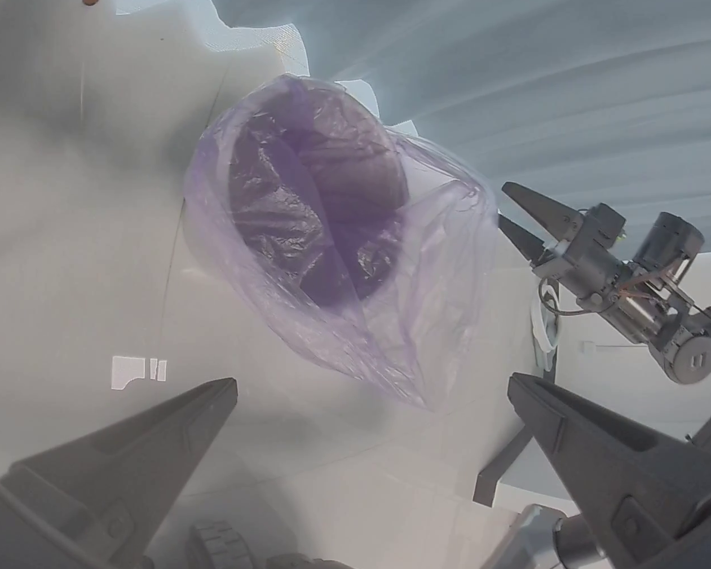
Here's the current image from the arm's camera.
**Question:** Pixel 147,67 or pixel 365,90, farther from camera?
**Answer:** pixel 365,90

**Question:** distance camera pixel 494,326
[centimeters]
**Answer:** 112

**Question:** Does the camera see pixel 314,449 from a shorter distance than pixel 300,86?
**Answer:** no

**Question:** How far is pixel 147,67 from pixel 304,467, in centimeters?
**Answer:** 73

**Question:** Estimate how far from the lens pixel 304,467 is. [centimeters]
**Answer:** 53

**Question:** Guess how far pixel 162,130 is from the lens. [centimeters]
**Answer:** 34

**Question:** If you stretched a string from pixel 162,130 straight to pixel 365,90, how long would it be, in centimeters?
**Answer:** 44

